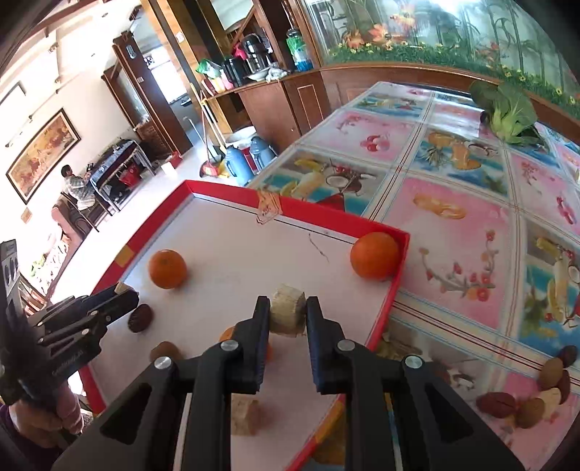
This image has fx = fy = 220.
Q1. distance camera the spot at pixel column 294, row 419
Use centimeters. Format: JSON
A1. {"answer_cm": 10.3}

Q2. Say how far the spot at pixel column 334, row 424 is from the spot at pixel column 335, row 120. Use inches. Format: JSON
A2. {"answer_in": 15.0}

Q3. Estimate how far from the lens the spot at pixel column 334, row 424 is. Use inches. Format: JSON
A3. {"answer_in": 3.1}

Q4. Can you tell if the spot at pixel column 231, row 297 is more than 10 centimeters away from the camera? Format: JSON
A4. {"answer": true}

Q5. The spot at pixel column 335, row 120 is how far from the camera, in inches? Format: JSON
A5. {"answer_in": 12.6}

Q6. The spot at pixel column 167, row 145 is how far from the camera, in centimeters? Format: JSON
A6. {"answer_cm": 305.2}

